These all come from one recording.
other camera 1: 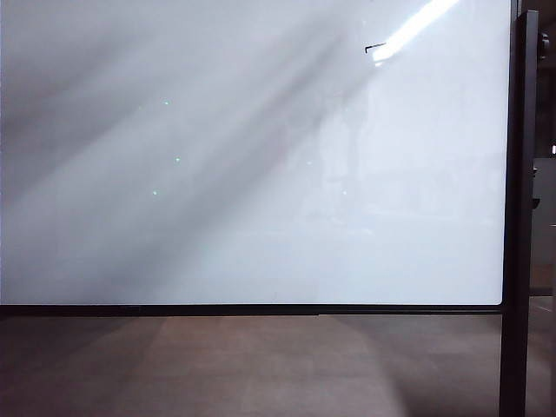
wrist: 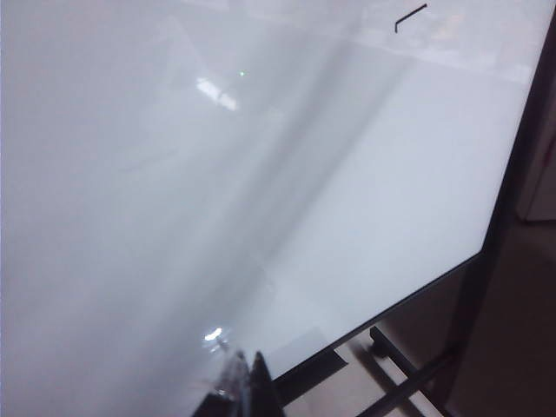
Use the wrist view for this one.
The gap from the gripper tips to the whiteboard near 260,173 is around 261 millimeters.
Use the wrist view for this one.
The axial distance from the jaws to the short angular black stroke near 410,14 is 314 millimeters.
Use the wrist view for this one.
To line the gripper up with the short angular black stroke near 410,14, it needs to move 113 millimeters right.
